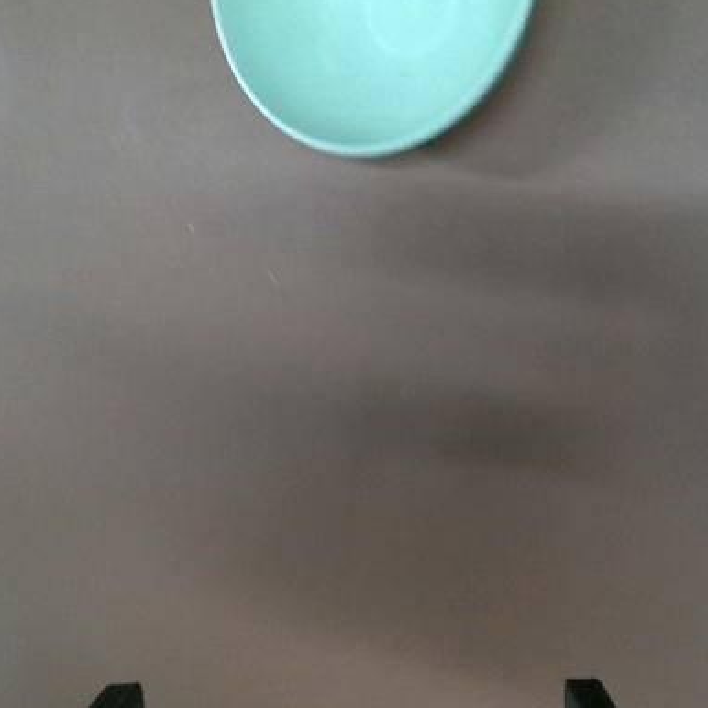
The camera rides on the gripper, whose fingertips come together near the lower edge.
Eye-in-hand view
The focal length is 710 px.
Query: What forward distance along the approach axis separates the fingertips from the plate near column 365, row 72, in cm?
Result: 17.8 cm
